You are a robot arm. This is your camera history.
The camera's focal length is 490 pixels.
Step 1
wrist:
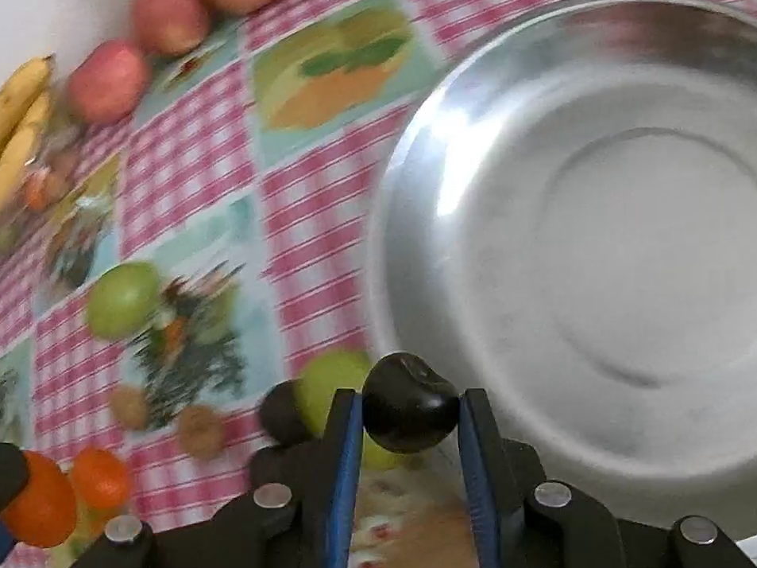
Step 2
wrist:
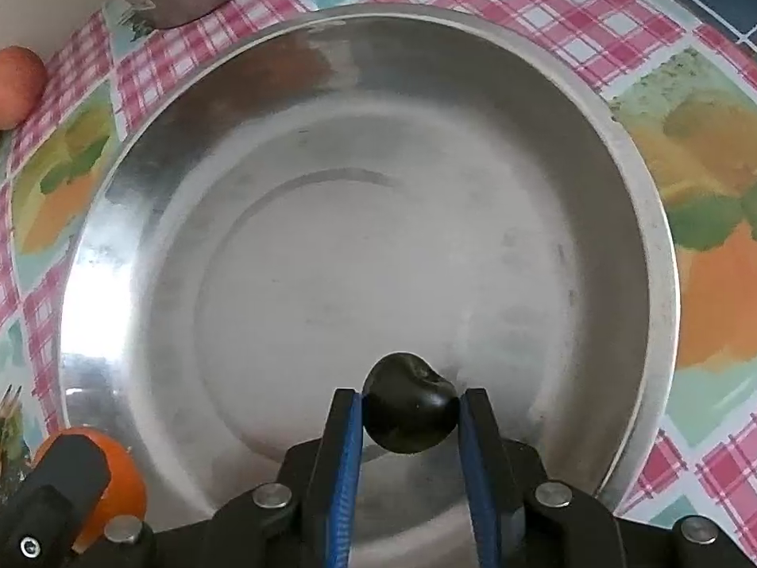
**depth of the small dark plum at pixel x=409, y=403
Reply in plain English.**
The camera is separated from the small dark plum at pixel x=409, y=403 by 4.7 inches.

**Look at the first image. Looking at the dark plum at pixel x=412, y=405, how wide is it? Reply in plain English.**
The physical width of the dark plum at pixel x=412, y=405 comes out to 1.0 inches.

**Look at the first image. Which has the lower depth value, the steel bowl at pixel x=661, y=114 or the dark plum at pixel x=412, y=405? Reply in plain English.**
In the comparison between the steel bowl at pixel x=661, y=114 and the dark plum at pixel x=412, y=405, the closer to the camera is the dark plum.

